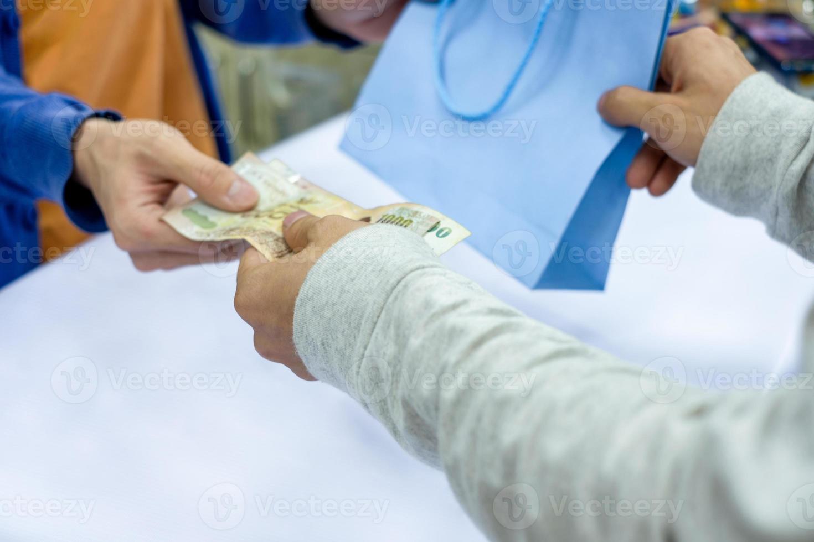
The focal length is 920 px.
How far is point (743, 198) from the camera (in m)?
0.483
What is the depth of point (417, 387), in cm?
36.0
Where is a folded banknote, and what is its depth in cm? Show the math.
Location: (294, 199)
Opposite edges: (169, 211), (469, 233)
Span in the image = sqrt((469 - 169)^2 + (233 - 211)^2) = 301 px
Physical span ≈ 16.4 cm
Distance from the camera = focal length * physical span / span in the image = 920 * 16.4 / 301 = 50.1 cm
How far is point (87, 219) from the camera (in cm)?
55.9
